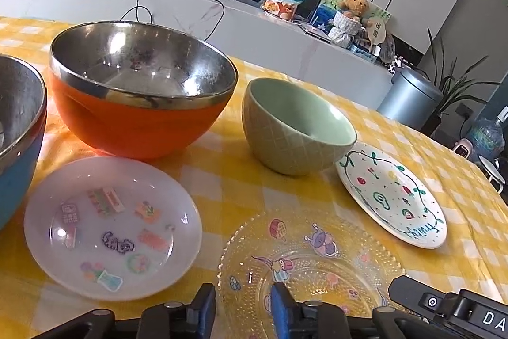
If this image were displayed mirrored, would the large steel bowl @ (142, 107) show up on the left or right half?
right
Which side of the image has the large steel bowl @ (142, 107) in it, right or left?
left
